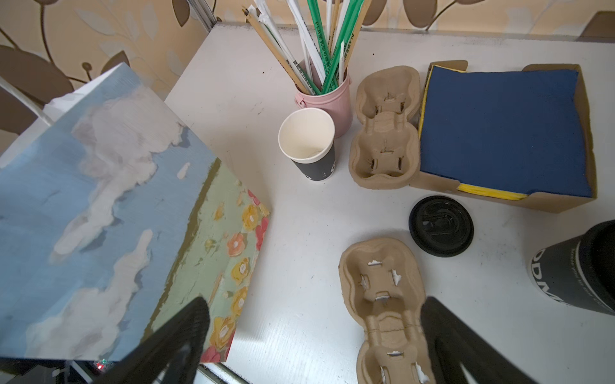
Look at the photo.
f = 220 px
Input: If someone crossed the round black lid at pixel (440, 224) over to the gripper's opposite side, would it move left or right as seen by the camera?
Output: left
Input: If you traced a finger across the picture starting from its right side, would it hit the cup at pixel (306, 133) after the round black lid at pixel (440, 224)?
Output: yes
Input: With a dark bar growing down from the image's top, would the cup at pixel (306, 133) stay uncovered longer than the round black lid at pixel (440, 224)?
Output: no
